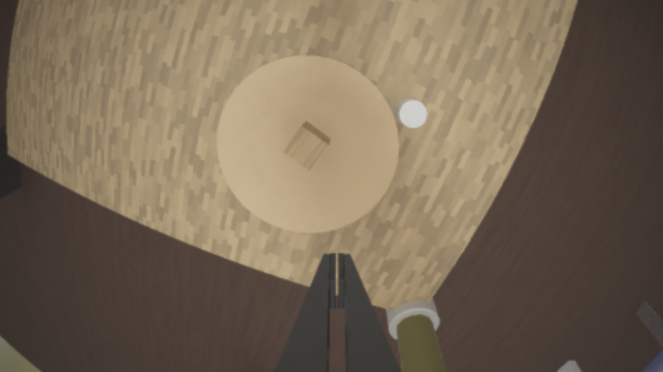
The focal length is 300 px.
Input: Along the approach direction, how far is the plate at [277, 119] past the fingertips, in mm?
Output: 277
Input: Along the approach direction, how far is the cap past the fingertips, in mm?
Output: 247
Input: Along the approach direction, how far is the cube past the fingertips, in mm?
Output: 237
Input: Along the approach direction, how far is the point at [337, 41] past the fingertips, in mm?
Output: 283
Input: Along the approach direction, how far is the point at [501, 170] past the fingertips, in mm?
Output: 268
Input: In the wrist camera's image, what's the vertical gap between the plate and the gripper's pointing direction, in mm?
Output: up: 4
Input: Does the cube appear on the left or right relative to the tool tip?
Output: left
